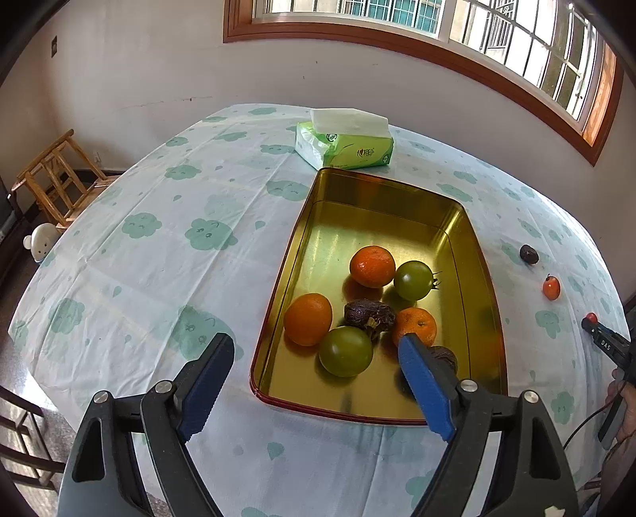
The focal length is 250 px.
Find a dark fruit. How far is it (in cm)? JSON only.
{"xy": [372, 316], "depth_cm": 16.7}
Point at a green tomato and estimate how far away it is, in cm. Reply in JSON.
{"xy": [345, 352], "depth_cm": 15.3}
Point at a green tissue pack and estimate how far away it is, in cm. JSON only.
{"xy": [323, 149], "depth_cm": 31.2}
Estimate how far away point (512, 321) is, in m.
0.21
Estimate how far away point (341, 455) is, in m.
0.14
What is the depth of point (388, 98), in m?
0.64
